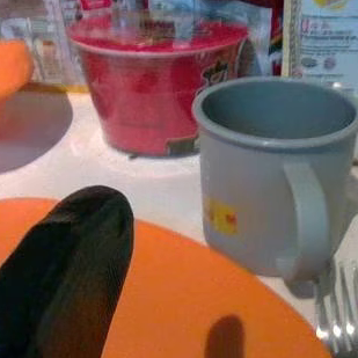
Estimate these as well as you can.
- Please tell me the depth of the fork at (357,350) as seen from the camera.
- That's 183 millimetres.
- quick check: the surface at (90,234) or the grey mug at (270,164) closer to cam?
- It looks like the surface at (90,234) is nearer.
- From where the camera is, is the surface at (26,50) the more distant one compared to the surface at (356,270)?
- Yes.
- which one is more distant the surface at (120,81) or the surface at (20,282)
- Probably the surface at (120,81).
